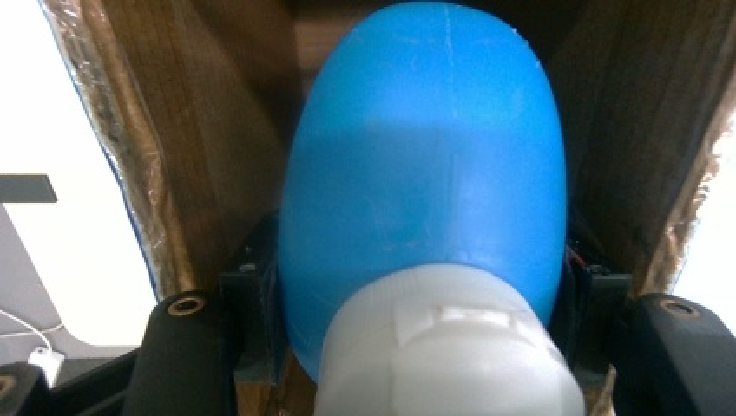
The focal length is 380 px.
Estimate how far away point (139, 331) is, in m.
0.30
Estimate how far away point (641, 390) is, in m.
0.06
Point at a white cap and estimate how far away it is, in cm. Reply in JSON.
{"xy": [440, 349], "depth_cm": 4.9}
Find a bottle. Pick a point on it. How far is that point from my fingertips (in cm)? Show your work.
Where the fingertips would meet: at (400, 233), depth ≈ 11.4 cm
Bottle: at (426, 186), depth ≈ 6.3 cm
Ahead = object depth − fingertip depth = 6.3 − 11.4 = -5.1 cm
Right of the fingertips ≈ 0.0 cm
Down from the fingertips ≈ -1.1 cm
Straight-line distance = √(ahead² + right² + down²) = √((-5.1)² + 0.0² + (-1.1)²) = 5.2 cm
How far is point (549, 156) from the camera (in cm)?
6.7
